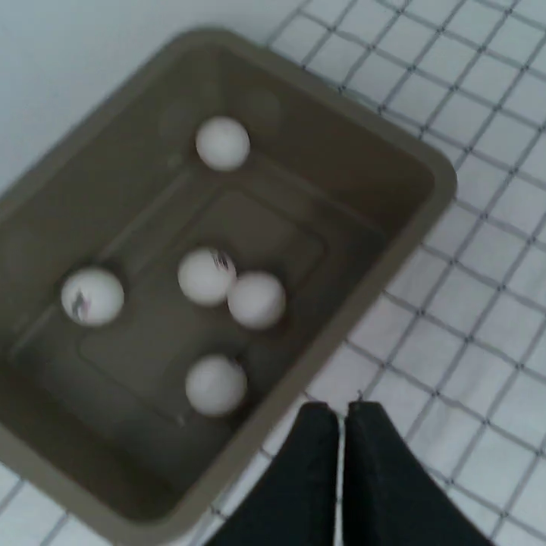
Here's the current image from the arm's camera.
Please work out how wide the table tennis ball located at x=222, y=141 is.
[A] 1.0 in
[B] 1.5 in
[C] 2.4 in
B

Work out how far the table tennis ball located at x=222, y=141 is from the camera's viewpoint.
[A] 11.2 in
[B] 6.5 in
[C] 19.4 in
[D] 33.4 in
C

